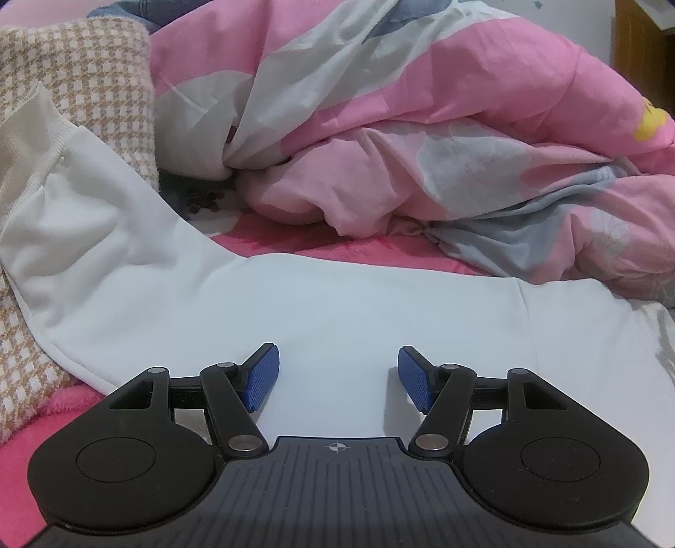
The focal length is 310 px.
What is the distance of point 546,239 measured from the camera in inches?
9.34

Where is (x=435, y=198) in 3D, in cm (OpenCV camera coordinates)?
(8.1, -6.5, 24.9)

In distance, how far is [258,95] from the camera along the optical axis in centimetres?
21.2

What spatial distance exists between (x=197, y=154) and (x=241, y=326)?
169 millimetres

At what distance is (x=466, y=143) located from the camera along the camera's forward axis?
0.753ft

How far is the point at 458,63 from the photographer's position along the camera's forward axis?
198 mm

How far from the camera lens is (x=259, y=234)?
0.943 ft

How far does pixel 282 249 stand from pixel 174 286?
0.10m

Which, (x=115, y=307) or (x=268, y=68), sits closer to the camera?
(x=115, y=307)

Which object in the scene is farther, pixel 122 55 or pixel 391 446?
pixel 122 55

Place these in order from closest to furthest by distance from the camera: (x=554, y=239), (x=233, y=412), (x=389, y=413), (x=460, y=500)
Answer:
(x=460, y=500) < (x=233, y=412) < (x=389, y=413) < (x=554, y=239)

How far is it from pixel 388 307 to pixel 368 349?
0.04m

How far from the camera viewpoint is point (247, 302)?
0.20 metres

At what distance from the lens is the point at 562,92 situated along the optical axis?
0.629 ft

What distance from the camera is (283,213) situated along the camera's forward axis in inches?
10.56

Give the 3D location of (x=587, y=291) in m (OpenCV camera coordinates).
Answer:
(0.225, 0.014, 0.219)

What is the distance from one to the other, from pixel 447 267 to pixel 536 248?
0.09 m

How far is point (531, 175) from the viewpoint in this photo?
0.23 m

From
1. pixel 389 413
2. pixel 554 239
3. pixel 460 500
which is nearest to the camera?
pixel 460 500

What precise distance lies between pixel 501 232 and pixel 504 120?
10.4cm

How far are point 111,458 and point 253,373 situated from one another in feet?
0.22

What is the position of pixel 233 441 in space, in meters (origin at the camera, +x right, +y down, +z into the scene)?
(-0.024, 0.037, 0.062)
